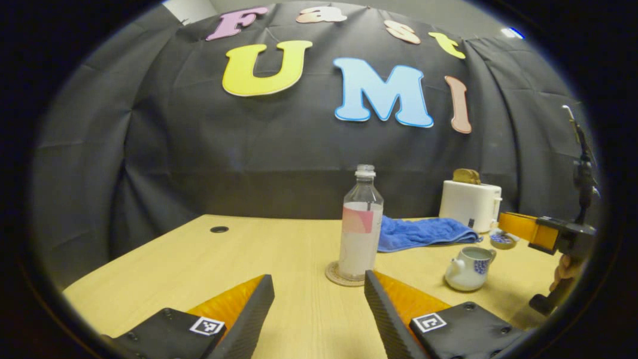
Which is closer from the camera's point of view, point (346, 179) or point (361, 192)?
point (361, 192)

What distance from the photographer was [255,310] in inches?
3.25

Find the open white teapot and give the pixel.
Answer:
(469, 268)

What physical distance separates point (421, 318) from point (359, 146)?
646 millimetres

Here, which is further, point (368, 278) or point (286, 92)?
point (286, 92)

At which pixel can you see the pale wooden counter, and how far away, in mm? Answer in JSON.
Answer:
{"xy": [263, 256], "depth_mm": 384}

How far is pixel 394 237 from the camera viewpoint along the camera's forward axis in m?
0.479

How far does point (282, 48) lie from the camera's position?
617mm

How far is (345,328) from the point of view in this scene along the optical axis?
0.559 feet

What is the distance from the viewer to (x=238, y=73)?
603 millimetres

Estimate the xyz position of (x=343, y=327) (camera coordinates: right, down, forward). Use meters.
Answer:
(0.034, 0.211, 0.172)

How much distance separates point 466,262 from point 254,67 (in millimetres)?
915

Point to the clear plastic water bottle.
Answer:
(360, 226)

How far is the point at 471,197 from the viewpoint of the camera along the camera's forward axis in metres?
0.575

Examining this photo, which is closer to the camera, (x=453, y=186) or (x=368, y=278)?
(x=368, y=278)

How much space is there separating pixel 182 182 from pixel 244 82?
1.670ft

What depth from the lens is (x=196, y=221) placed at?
591 mm

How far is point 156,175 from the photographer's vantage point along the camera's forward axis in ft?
1.955

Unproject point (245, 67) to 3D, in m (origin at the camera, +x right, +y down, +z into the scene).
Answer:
(-0.283, -0.516, 0.605)

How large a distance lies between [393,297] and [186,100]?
894 mm
